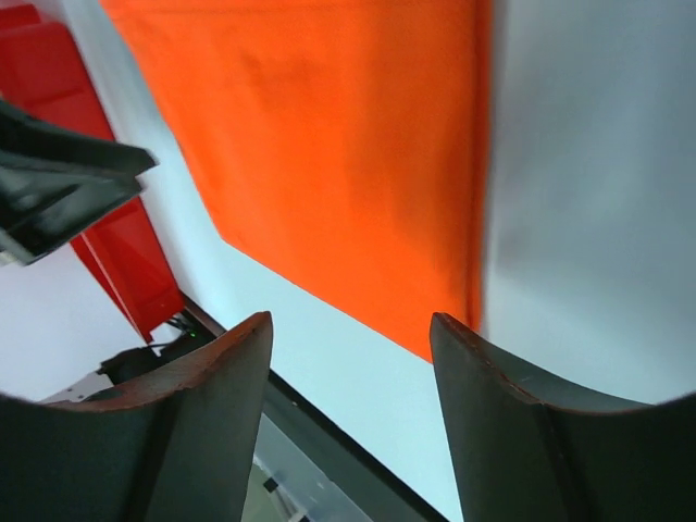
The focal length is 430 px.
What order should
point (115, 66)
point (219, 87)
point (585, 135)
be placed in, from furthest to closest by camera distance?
point (115, 66)
point (219, 87)
point (585, 135)

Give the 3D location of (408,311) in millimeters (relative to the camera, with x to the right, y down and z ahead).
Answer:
(36, 25, 214)

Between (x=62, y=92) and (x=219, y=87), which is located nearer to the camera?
(x=219, y=87)

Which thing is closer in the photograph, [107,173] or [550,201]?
[550,201]

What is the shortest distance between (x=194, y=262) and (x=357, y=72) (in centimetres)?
38.6

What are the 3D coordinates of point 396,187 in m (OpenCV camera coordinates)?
(0.024, -0.031, 0.173)

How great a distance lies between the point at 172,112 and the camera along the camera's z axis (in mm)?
274

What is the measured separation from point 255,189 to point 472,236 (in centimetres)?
14.2

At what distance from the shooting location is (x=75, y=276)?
807 millimetres

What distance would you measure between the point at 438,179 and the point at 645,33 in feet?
0.239

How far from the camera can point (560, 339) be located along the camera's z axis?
0.159 metres

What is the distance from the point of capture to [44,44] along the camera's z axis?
1.258ft

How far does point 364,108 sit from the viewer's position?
6.36 inches

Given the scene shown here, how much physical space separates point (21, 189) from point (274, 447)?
556mm

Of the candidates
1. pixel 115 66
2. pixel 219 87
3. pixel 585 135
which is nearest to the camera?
pixel 585 135

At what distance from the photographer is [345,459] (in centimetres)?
43.5

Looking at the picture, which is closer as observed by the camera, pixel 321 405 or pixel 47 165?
pixel 47 165

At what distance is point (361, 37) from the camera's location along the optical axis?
5.71 inches

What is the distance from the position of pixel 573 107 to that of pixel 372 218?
9.5cm

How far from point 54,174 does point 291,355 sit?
23.9 cm

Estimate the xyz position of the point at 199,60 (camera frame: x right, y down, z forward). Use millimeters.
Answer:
(-72, -108, 225)

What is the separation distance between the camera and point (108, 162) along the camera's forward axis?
317mm

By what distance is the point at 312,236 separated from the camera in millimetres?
239
